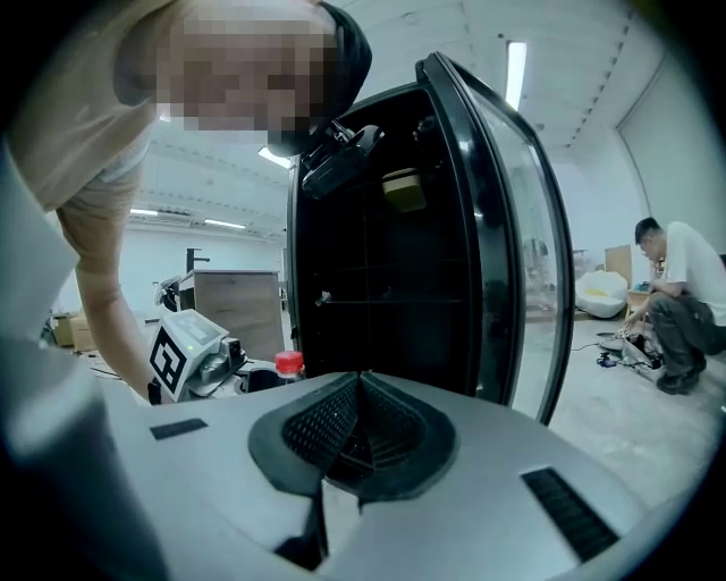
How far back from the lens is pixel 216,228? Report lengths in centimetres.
414.1 centimetres
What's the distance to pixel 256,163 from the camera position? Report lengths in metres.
2.412 metres
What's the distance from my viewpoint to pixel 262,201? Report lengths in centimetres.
375.2 centimetres
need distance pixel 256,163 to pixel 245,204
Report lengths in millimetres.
1749 millimetres
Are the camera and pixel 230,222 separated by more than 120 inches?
yes
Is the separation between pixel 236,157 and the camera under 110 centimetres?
no
